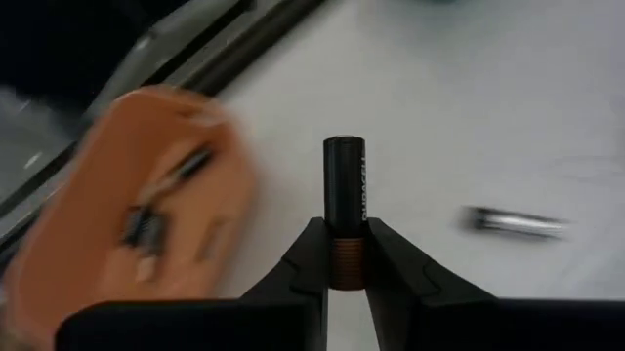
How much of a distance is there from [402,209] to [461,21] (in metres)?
0.16

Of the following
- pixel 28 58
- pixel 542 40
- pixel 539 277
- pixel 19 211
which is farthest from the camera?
pixel 28 58

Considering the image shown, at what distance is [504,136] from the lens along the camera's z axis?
21.9cm

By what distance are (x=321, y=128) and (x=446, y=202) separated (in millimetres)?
106

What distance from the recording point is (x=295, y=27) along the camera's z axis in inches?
11.08

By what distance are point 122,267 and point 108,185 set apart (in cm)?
5.9

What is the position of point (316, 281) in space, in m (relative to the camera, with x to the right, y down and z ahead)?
(0.000, 0.021, 0.064)

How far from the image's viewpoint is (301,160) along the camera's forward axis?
0.24 m

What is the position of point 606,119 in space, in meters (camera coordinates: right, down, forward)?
(0.197, -0.040, 0.210)

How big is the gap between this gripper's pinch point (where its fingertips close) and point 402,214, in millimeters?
118

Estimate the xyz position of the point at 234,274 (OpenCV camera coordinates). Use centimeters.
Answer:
(-5.7, 6.9, 22.5)

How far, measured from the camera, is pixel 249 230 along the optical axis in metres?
0.23

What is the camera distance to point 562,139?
0.21 meters

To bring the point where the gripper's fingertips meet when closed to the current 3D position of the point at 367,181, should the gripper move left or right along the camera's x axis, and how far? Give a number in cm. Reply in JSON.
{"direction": "right", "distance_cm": 2.8}

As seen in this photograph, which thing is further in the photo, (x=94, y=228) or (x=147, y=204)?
(x=147, y=204)

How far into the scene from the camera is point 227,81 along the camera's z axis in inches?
10.74

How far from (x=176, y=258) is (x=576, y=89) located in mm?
309

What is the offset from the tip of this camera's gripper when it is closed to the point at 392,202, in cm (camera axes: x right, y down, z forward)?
(4.4, -0.2, 11.0)

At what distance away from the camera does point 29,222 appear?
251 mm

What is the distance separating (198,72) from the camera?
0.27 m

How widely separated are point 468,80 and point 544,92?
5.2 centimetres

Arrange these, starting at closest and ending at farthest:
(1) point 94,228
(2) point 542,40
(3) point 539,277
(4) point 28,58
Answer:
(3) point 539,277
(1) point 94,228
(2) point 542,40
(4) point 28,58

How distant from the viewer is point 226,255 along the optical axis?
0.21m

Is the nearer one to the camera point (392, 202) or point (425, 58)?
point (392, 202)

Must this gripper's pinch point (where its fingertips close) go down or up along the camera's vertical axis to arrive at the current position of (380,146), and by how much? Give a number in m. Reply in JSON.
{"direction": "up", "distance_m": 0.042}

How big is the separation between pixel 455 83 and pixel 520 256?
0.428 ft

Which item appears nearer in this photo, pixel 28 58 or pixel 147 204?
pixel 147 204
